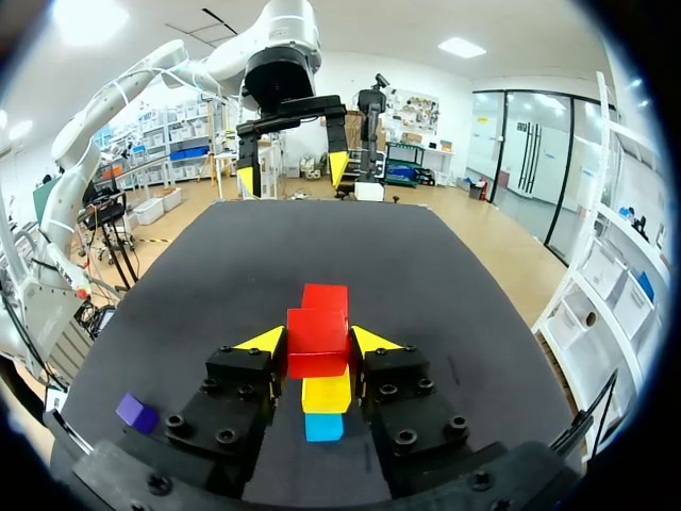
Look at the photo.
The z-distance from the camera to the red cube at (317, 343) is 0.101 m.
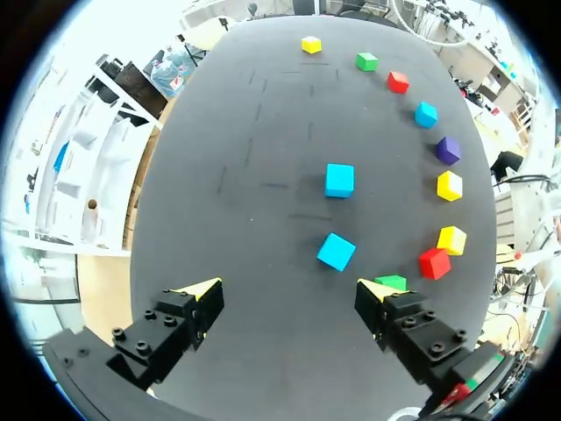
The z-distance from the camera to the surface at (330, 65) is 0.268 m.
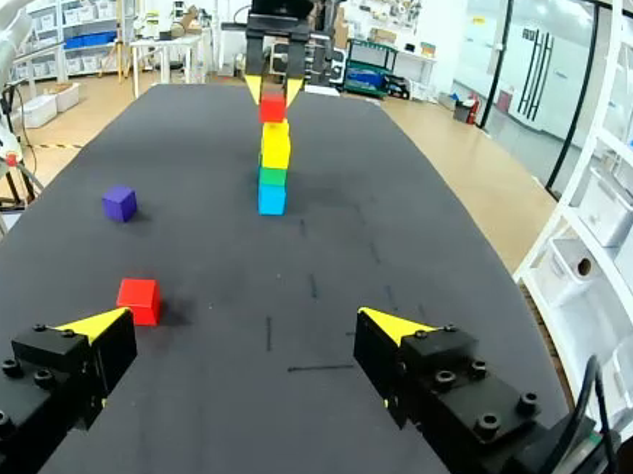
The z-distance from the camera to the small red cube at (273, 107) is 0.348 m.
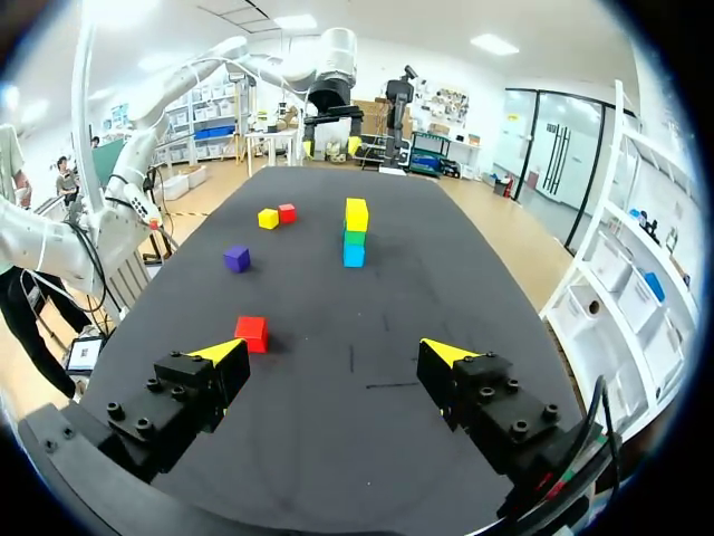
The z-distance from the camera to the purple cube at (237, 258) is 0.332 m.
